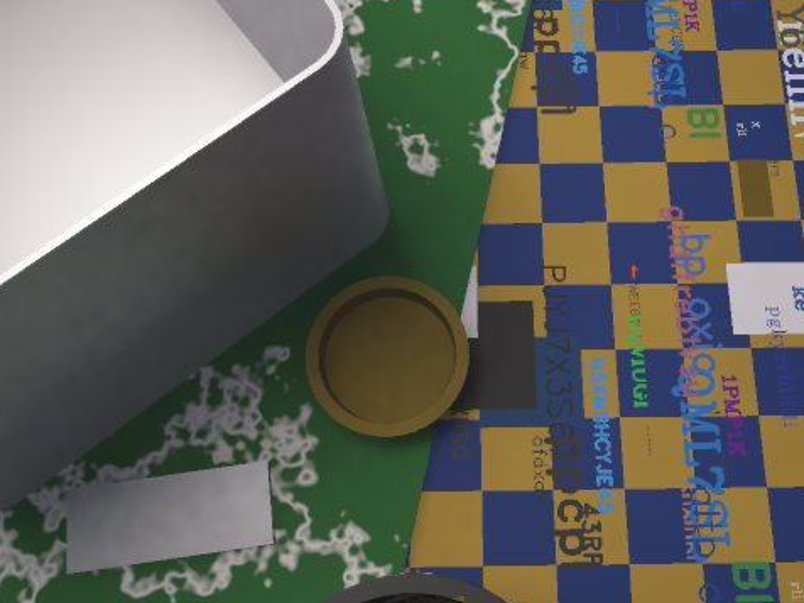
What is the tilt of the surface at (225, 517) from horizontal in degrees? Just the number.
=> 0
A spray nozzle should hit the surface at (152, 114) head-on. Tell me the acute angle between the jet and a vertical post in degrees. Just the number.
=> 0
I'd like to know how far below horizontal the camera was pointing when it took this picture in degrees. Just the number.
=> 74
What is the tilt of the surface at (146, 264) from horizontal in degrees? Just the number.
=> 90
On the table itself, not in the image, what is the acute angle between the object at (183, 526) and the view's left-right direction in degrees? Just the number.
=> 7
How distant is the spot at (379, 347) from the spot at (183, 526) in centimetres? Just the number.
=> 9.8
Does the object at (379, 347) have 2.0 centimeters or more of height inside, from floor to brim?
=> no
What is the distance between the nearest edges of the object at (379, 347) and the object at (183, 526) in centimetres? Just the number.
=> 2.9
